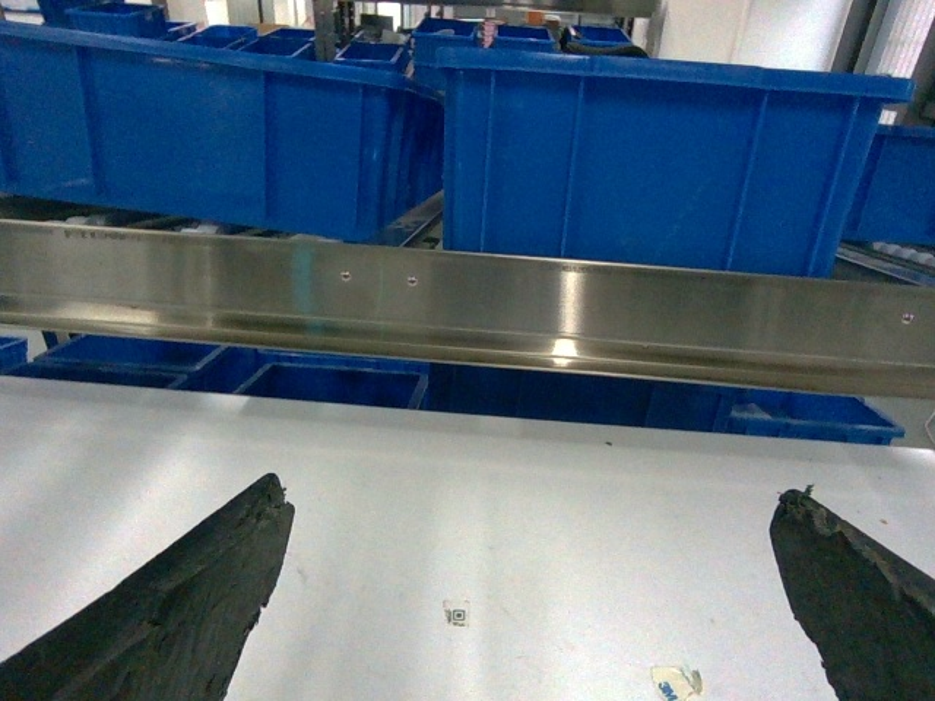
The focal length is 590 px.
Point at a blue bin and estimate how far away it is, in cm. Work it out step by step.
Location: (677, 164)
Opposite edges: (446, 147), (857, 177)
Apparent span = √((857 − 446)² + (177 − 147)²) = 412 px
Physical span ≈ 31.9 cm
Distance = focal length × physical span / apparent span = 590 × 31.9 / 412 = 45.7 cm
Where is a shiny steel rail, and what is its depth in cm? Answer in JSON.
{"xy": [631, 307], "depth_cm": 44.4}
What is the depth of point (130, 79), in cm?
57.7
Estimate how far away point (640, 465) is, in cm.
54.9
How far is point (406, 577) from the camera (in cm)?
42.0
